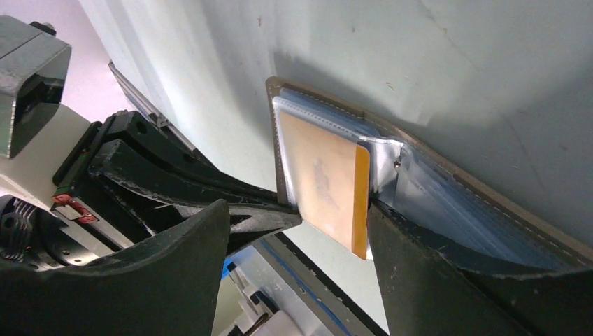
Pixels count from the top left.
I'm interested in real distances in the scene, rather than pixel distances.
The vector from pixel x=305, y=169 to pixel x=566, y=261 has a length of 11 cm.
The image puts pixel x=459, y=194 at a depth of 11 cm.
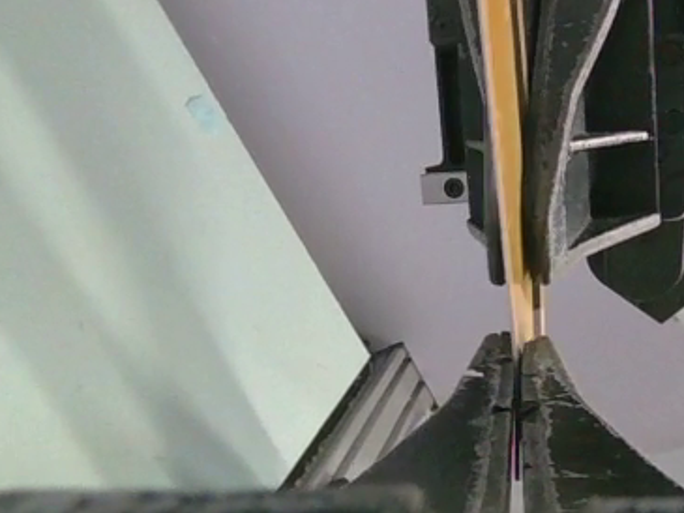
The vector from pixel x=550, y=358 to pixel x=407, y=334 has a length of 72 cm.
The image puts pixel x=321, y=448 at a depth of 66 cm.
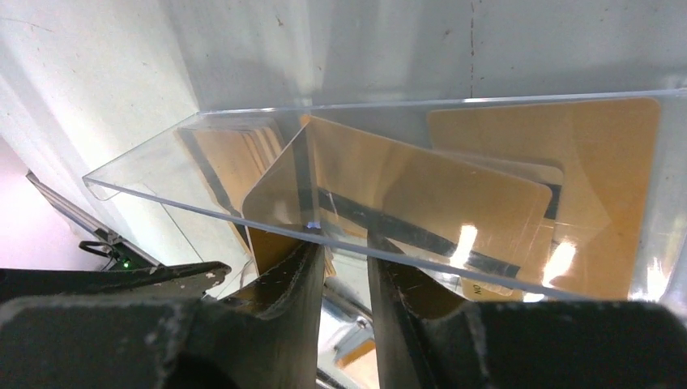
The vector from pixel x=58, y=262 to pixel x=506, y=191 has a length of 93 cm.
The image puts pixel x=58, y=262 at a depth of 74 cm.
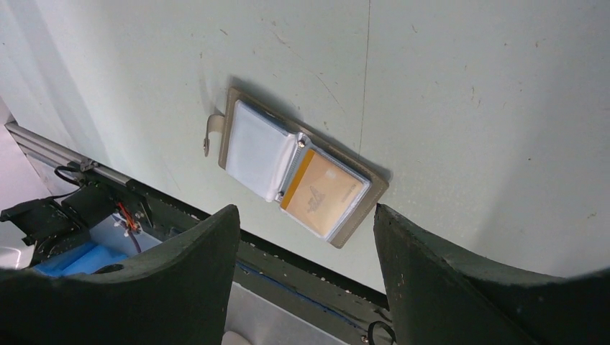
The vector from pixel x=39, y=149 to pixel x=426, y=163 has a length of 73 cm.
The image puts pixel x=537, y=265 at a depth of 22 cm.
